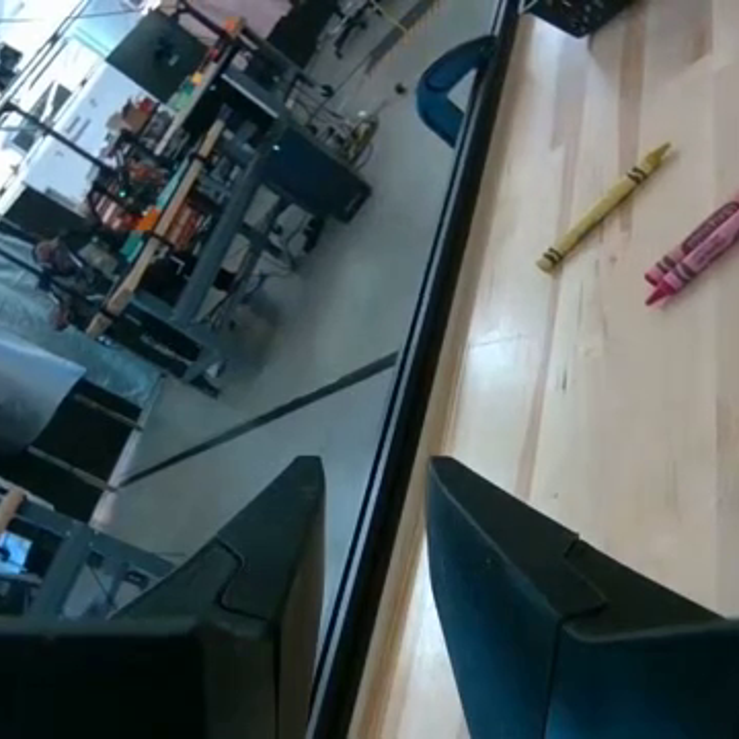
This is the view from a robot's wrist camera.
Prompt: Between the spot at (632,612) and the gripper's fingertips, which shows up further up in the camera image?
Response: The gripper's fingertips are further up in the camera image.

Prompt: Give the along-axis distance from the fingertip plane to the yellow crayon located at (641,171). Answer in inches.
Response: I'd say 11.0 inches.

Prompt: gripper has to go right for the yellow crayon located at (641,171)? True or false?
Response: True

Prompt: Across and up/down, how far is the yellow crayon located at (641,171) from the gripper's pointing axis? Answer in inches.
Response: Move 6.4 inches right and 1.5 inches up.

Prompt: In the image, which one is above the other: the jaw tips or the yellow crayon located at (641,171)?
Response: The yellow crayon located at (641,171) appears above the jaw tips in the image.

